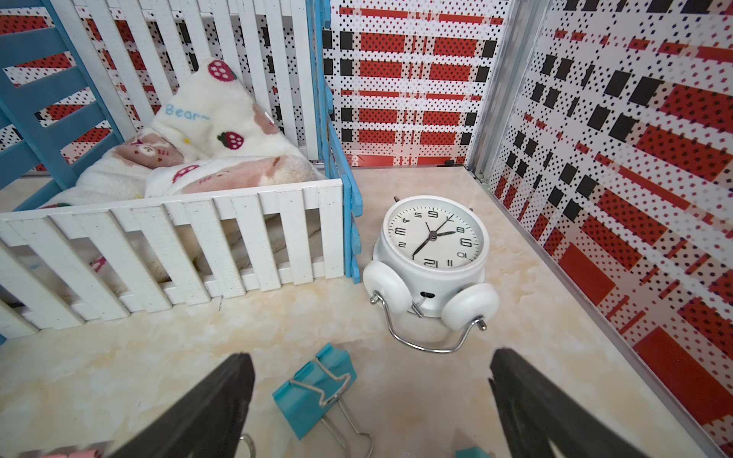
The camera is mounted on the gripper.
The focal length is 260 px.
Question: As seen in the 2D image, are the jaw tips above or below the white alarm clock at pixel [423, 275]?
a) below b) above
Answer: a)

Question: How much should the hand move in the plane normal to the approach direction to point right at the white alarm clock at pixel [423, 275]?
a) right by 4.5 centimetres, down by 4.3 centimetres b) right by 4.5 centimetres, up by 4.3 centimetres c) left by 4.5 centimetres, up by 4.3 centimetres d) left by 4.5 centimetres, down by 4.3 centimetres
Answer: a)

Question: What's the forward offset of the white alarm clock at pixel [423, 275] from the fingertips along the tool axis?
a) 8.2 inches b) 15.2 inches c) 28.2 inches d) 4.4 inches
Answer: d)

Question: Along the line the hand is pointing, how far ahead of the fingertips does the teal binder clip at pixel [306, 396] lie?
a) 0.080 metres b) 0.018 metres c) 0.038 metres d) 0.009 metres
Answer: c)

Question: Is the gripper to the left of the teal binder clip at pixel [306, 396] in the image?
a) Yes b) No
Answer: b)

